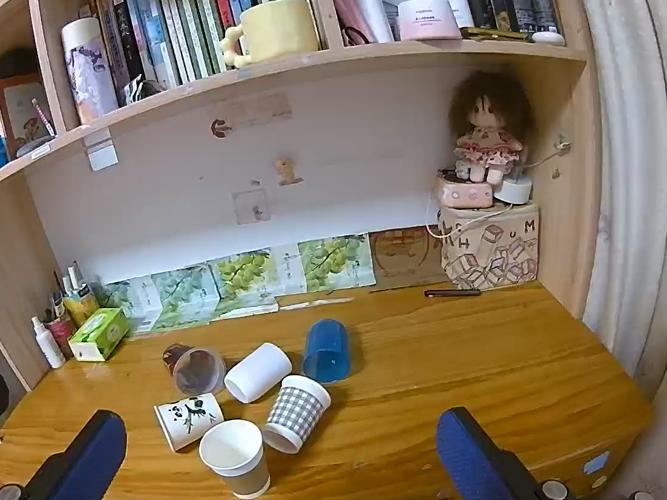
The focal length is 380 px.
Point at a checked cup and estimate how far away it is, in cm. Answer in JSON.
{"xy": [296, 412], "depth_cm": 44.7}
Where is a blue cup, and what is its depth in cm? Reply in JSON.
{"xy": [326, 350], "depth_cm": 54.2}
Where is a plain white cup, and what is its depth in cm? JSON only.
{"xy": [258, 373], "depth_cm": 54.5}
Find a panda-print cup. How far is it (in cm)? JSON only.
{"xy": [190, 421], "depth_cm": 47.9}
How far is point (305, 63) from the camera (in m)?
0.380
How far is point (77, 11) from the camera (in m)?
0.416
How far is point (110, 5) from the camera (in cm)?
42.9
